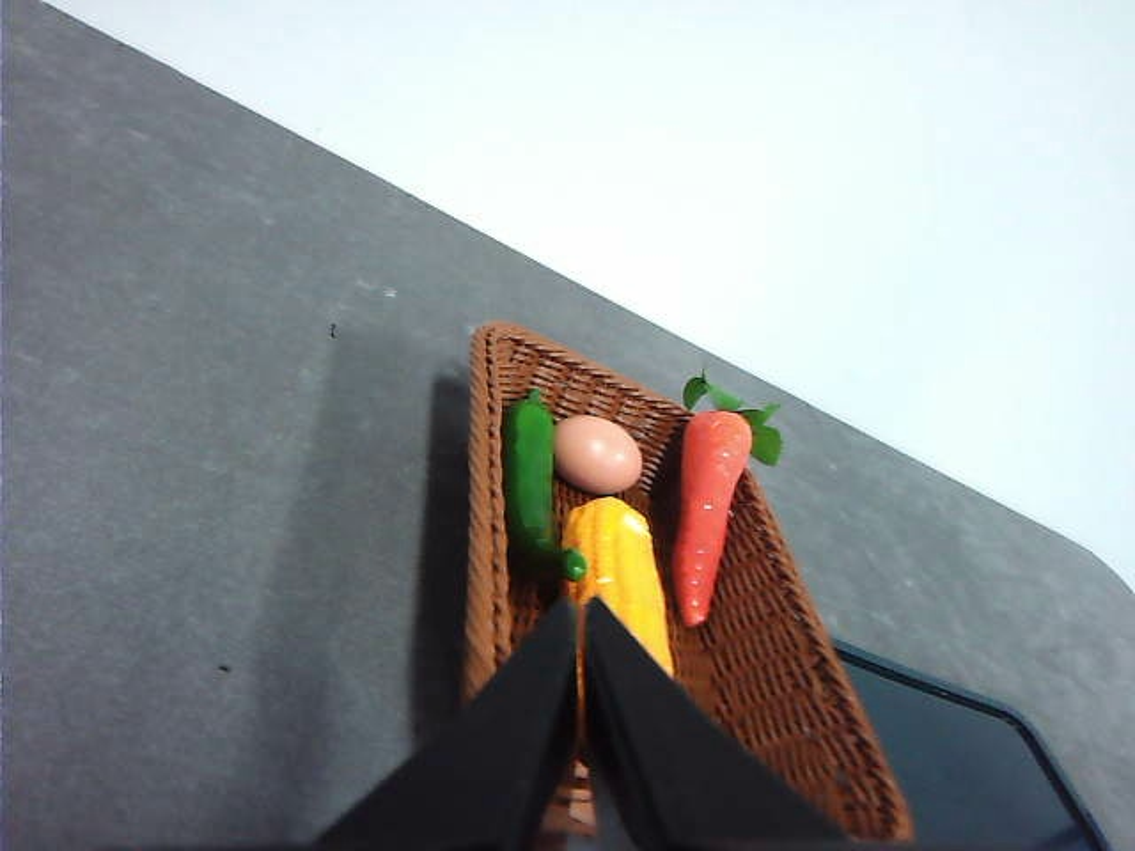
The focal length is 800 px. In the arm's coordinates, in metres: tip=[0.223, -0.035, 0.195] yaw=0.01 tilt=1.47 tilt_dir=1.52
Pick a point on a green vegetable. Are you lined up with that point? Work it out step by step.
Green vegetable: pixel (529, 468)
Where the gripper would land if lowered straight down: below the picture
Error right in the picture ≈ 0.042 m
Error up in the picture ≈ 0.268 m
Picture right, in the arm's axes = (cos(yaw), sin(yaw)) = (cos(0.01), sin(0.01)) = (1.000, 0.010)
Picture up, in the arm's axes = (-sin(yaw), cos(yaw)) = (-0.010, 1.000)
Move = error right × picture right + error up × picture up = 0.042 × (1.000, 0.010) + 0.268 × (-0.010, 1.000) = (0.039, 0.268) m
New position = tip + move = (0.223, -0.035) + (0.039, 0.268) = (0.262, 0.233) m
Distance to move = √(0.039² + 0.268²) = 0.271 m
Lined up (within 0.02 m)? 0.271 ≥ 0.02, so no
